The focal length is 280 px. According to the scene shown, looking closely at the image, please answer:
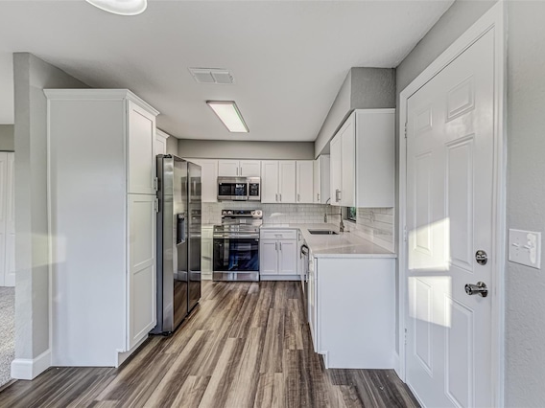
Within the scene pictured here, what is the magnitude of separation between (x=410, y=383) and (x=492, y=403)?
87cm

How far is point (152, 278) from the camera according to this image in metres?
2.64

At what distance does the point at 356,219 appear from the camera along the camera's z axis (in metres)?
3.45

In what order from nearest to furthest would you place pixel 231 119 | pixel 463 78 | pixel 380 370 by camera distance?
pixel 463 78
pixel 380 370
pixel 231 119

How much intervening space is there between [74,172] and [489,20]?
277 centimetres

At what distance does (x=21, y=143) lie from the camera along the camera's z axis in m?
2.14

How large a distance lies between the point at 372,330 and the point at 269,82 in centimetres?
228

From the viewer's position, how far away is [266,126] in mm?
4020

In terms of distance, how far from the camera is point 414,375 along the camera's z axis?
1869 millimetres

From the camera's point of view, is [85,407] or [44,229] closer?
[85,407]

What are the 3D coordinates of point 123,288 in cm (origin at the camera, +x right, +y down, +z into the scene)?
(-118, 67, 226)

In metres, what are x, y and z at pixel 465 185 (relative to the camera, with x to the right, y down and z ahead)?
(0.95, -0.09, 1.34)

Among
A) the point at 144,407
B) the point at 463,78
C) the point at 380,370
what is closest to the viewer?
the point at 463,78

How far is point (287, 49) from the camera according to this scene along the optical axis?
197cm

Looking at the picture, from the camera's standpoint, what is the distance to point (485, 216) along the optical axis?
1.21 m

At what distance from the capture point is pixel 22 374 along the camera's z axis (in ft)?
6.99

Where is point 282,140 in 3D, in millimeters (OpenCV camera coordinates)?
(184, -1115, 4875)

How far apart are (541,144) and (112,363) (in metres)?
2.99

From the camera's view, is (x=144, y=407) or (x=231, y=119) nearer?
(x=144, y=407)

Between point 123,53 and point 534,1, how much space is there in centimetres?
234

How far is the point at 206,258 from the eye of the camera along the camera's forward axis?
4871 millimetres

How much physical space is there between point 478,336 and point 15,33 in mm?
3189

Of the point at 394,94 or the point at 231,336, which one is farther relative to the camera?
the point at 231,336
